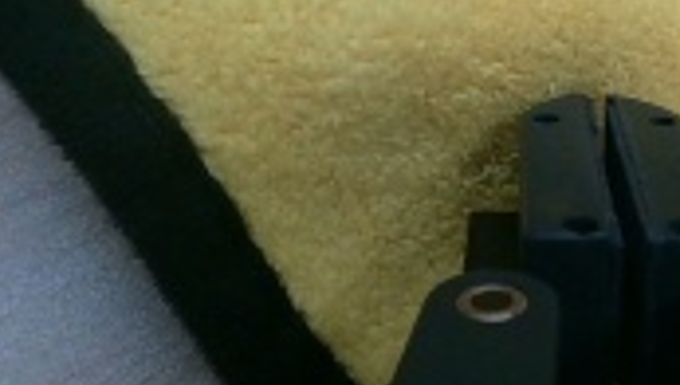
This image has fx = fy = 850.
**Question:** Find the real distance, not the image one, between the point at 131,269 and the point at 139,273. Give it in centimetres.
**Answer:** About 0.1 cm

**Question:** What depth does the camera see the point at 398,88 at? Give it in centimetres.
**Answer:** About 9.2 cm

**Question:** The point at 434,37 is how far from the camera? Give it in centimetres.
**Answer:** About 9.2 cm

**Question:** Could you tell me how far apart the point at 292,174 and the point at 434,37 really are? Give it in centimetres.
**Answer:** About 2.1 cm

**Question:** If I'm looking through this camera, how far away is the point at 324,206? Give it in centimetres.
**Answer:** About 9.3 cm

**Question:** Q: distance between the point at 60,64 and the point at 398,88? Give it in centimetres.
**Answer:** About 3.5 cm

